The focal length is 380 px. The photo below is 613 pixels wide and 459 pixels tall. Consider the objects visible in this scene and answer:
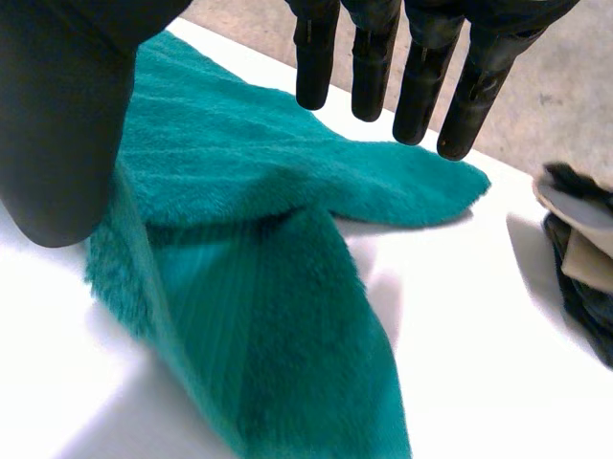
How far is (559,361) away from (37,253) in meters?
0.261

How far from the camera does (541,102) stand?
0.549 metres

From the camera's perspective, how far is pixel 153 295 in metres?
0.140

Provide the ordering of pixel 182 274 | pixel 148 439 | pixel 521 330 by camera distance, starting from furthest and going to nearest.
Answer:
pixel 521 330, pixel 182 274, pixel 148 439

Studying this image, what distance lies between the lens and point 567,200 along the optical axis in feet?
0.909

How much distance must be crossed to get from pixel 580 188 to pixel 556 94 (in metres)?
0.338

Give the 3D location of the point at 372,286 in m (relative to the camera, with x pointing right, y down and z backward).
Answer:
(0.037, 0.033, -0.205)

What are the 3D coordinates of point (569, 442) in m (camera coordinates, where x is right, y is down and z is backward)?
(0.116, 0.094, -0.162)

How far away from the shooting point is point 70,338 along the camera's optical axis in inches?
4.90

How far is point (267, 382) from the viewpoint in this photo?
13.8 cm

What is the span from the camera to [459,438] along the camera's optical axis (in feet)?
0.474

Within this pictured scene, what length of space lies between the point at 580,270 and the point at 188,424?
0.228 m

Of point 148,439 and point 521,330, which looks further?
point 521,330

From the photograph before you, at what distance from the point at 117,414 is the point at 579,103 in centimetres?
65.7

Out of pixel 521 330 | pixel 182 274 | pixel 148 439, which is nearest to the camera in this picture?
pixel 148 439

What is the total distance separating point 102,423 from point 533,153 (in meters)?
0.648

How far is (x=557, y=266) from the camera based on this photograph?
0.304 metres

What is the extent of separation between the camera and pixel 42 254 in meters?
0.145

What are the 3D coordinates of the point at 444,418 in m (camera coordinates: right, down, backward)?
(0.057, 0.077, -0.150)

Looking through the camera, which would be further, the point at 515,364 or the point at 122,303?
the point at 515,364

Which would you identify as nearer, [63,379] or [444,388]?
[63,379]

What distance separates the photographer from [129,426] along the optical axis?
0.112 meters

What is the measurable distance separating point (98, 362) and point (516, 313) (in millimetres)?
228
